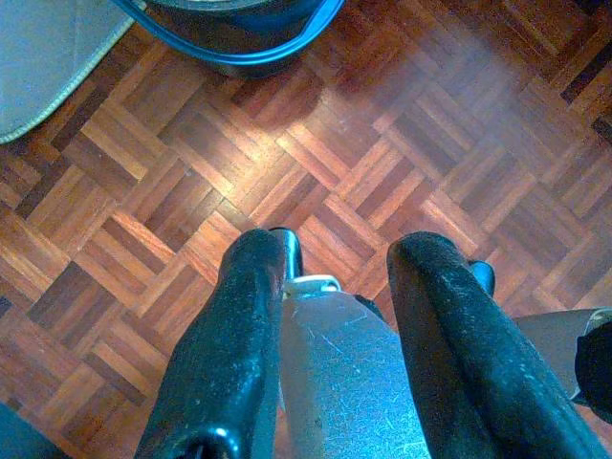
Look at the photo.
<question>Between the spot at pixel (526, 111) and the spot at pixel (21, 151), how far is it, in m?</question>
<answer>About 0.840 metres.</answer>
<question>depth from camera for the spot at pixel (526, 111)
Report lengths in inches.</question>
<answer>It's 25.7 inches away.</answer>
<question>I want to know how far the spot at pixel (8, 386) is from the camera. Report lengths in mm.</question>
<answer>Estimated at 633 millimetres.</answer>
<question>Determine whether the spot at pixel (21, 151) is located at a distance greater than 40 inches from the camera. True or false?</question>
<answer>false</answer>
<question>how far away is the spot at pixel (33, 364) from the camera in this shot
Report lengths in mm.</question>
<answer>It's 632 millimetres away.</answer>
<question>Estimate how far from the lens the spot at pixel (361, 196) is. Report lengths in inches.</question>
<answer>25.4 inches from the camera.</answer>
